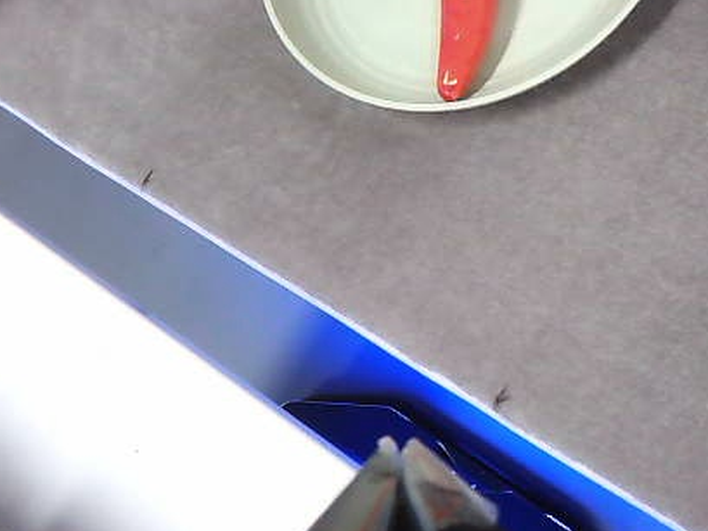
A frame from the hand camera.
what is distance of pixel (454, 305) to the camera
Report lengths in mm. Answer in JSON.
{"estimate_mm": 344}
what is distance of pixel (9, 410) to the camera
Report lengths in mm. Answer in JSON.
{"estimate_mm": 414}
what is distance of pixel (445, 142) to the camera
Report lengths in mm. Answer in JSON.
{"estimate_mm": 368}
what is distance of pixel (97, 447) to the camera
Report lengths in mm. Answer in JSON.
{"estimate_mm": 390}
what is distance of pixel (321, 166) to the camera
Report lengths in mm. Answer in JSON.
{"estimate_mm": 386}
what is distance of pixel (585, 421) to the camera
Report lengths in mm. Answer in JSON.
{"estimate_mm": 311}
